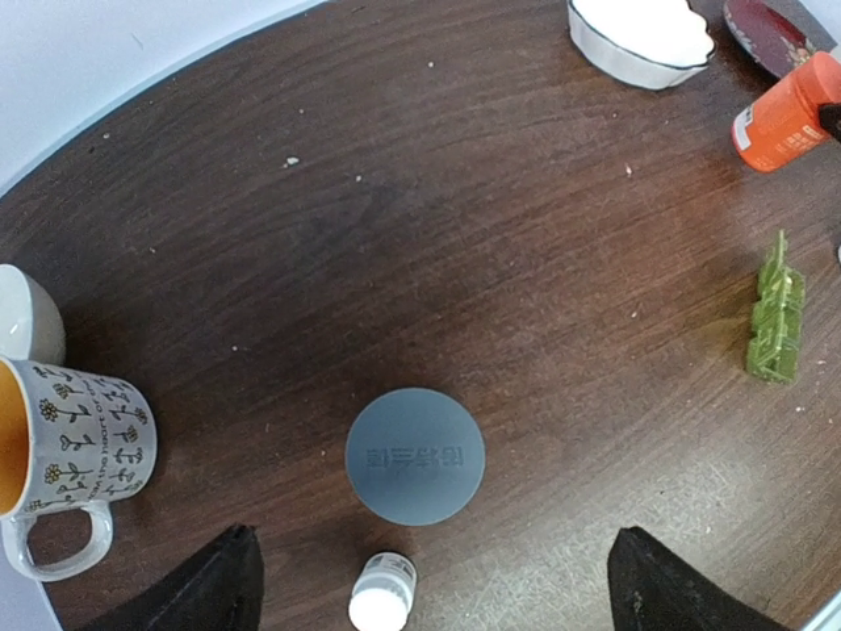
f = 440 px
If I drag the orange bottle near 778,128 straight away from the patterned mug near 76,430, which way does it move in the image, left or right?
right
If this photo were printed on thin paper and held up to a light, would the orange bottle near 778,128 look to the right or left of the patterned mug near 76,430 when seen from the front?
right
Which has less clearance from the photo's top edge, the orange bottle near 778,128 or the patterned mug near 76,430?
the orange bottle
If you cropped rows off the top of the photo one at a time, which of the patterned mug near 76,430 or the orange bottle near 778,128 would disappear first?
the orange bottle
